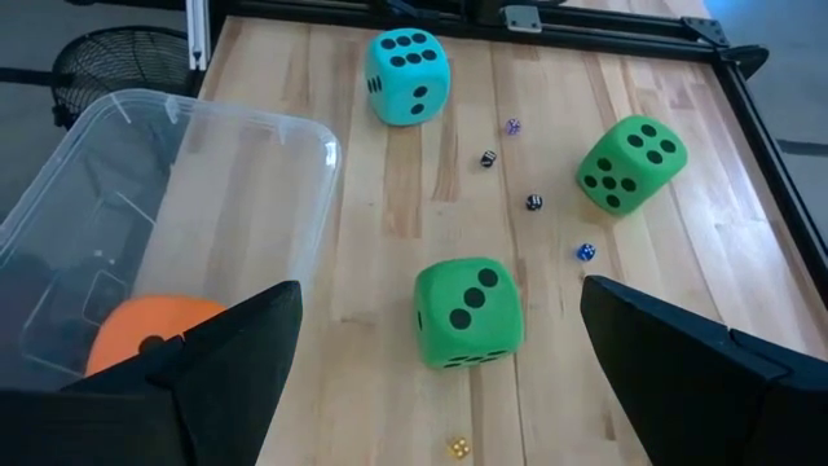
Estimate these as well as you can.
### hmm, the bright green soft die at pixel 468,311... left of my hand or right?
Easy: right.

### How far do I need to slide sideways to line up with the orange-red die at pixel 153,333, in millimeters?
Just about 193 mm to the left.

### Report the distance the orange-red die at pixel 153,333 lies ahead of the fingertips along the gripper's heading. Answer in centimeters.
Looks like 15.5 cm.

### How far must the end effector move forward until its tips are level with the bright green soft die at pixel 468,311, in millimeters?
Close to 195 mm.

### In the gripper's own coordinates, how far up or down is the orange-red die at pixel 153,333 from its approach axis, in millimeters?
The up/down move of the end effector in its own frame that lines it up with the orange-red die at pixel 153,333 is 116 mm down.

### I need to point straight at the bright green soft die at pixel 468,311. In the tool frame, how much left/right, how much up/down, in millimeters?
It's 34 mm to the right and 121 mm down.

